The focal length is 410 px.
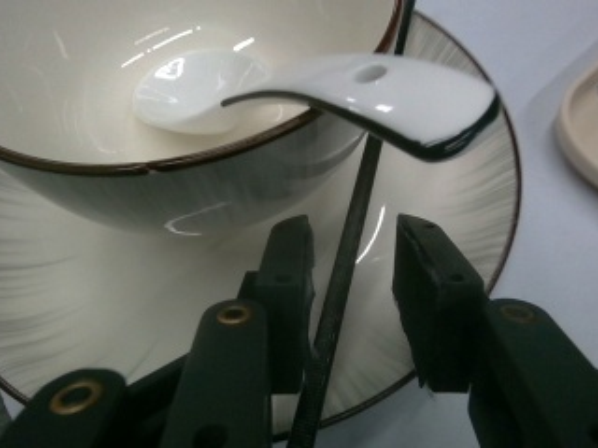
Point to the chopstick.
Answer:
(348, 252)

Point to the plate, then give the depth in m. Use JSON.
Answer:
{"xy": [2, 280], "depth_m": 0.126}

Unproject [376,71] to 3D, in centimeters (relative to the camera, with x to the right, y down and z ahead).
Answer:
(1.3, -2.6, 6.9)

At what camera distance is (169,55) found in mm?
148

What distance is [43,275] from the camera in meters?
0.134

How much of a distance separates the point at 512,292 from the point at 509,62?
0.379 ft

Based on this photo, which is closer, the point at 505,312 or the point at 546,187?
the point at 505,312

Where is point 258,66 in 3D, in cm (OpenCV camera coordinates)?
(-1.4, -5.6, 14.3)

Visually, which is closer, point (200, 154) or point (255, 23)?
point (200, 154)

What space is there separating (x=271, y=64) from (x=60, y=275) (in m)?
0.101

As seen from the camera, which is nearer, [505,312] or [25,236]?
[505,312]

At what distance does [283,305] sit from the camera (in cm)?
7.1

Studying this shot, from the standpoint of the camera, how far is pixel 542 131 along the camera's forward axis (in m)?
0.166

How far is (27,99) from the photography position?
118 mm

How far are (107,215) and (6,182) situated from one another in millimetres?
80

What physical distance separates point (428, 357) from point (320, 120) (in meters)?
0.050

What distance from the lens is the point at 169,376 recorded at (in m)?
0.063

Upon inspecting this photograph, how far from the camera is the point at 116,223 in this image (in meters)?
0.097

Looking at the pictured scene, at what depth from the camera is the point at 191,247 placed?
0.463ft
